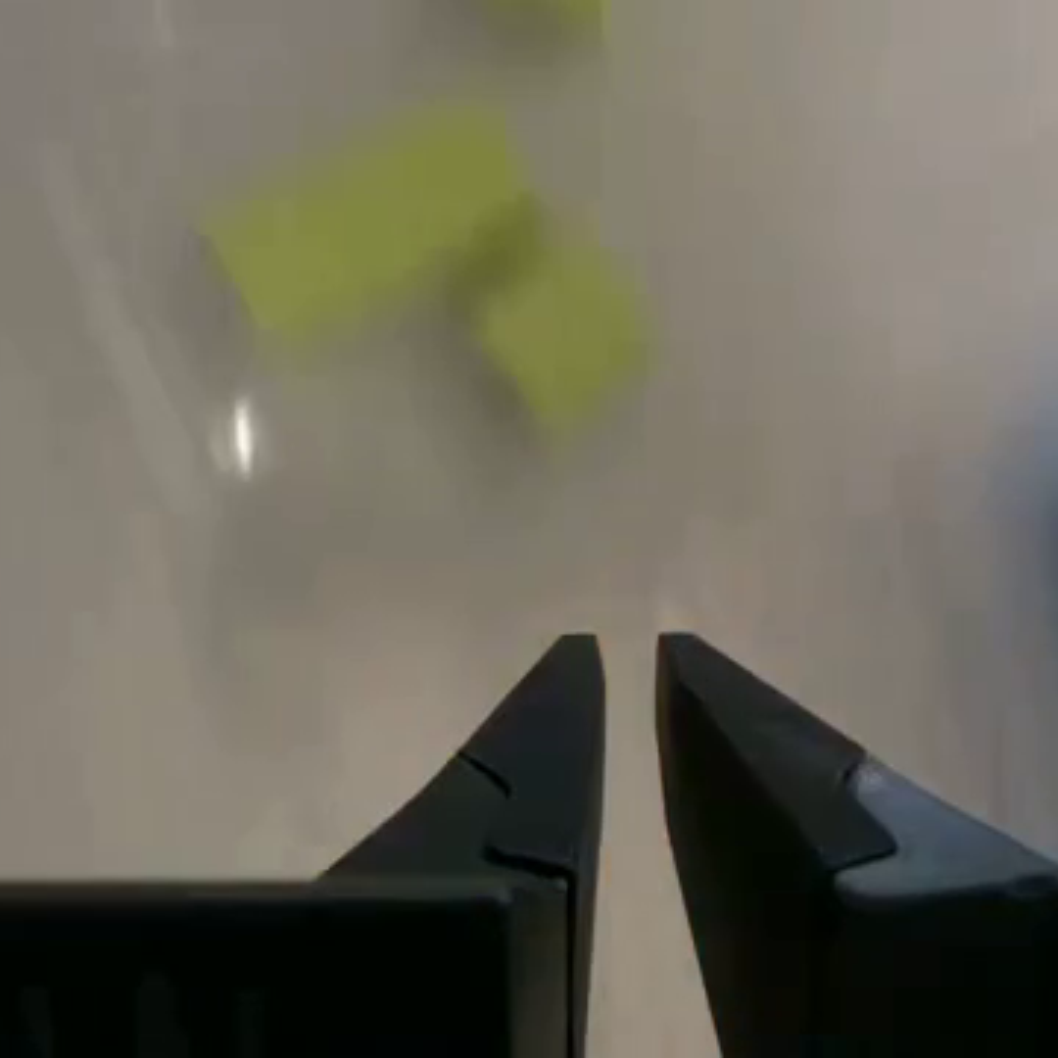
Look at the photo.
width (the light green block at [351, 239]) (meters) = 0.028
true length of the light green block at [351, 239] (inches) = 2.3
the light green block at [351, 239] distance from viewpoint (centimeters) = 18.0
